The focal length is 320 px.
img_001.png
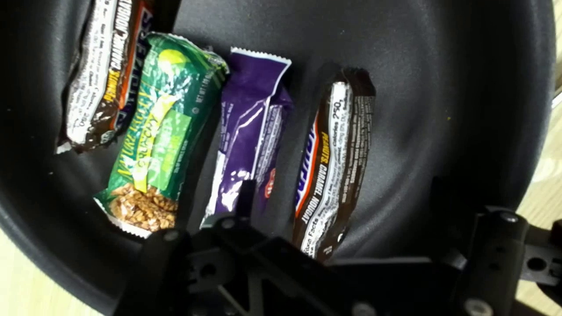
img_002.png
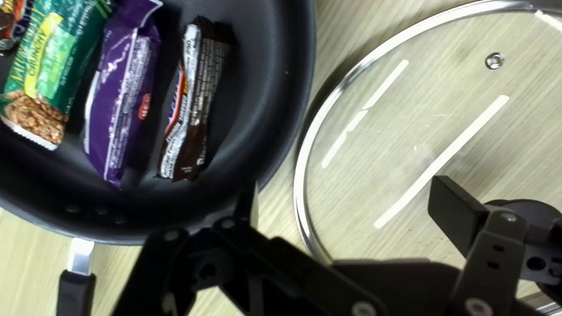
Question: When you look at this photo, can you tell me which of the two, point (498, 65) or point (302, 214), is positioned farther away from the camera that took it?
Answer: point (302, 214)

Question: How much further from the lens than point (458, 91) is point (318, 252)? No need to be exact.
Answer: approximately 7 centimetres

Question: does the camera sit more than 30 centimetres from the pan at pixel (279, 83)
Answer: no

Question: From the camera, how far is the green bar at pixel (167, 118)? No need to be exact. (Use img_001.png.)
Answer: approximately 18 centimetres

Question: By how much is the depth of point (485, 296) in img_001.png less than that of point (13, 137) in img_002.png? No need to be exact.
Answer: 19 centimetres

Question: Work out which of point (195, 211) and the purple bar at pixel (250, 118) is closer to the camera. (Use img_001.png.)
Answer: the purple bar at pixel (250, 118)

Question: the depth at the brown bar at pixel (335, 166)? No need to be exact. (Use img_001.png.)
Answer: approximately 17 centimetres

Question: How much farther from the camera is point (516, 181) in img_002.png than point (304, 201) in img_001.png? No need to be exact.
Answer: 5 centimetres

